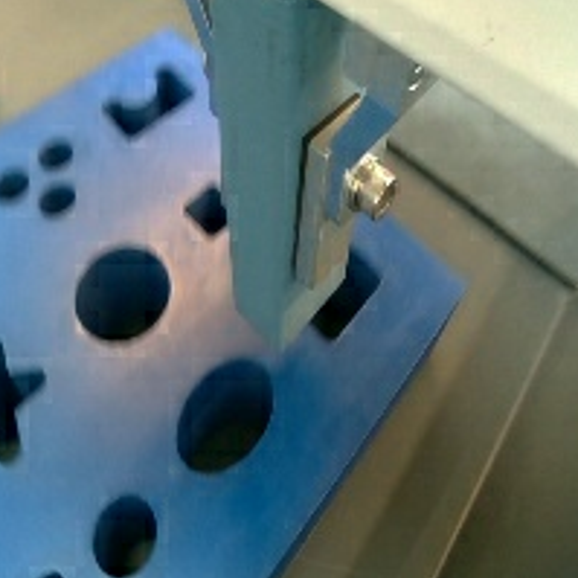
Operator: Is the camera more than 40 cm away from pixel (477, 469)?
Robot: no
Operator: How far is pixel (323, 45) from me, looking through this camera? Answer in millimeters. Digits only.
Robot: 109
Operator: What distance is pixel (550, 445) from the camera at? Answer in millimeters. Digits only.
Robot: 213
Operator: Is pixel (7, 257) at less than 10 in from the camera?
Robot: yes
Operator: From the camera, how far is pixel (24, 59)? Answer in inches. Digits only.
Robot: 13.9
